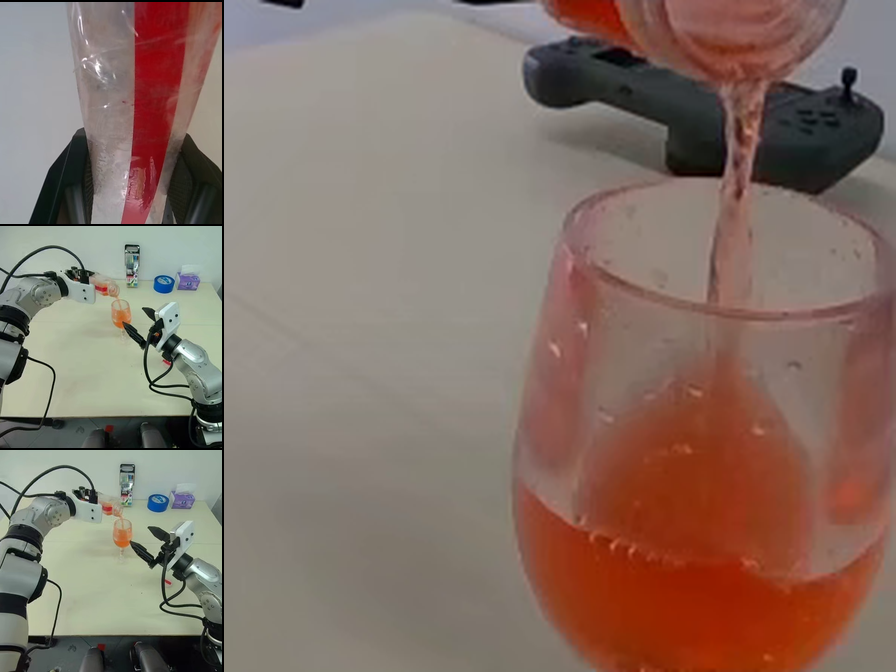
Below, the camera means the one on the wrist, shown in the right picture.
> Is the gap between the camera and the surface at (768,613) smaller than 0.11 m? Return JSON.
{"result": false}
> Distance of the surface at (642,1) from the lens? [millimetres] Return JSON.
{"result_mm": 204}
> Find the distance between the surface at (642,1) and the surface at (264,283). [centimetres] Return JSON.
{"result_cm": 36.4}
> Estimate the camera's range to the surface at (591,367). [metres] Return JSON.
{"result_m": 0.211}
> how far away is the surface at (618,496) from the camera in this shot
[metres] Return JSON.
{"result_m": 0.211}
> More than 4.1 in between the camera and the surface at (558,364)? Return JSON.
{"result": true}
